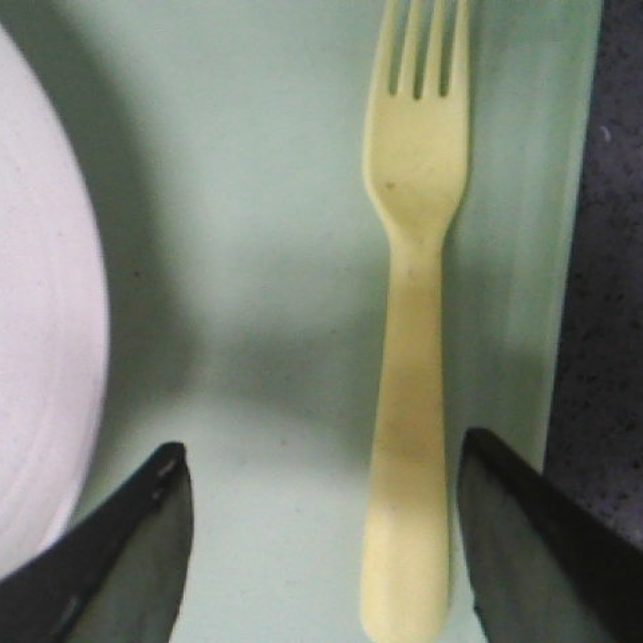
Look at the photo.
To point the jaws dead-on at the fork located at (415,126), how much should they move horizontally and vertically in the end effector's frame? 1.9 centimeters to the right and 5.6 centimeters up.
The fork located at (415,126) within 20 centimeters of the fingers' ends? Yes.
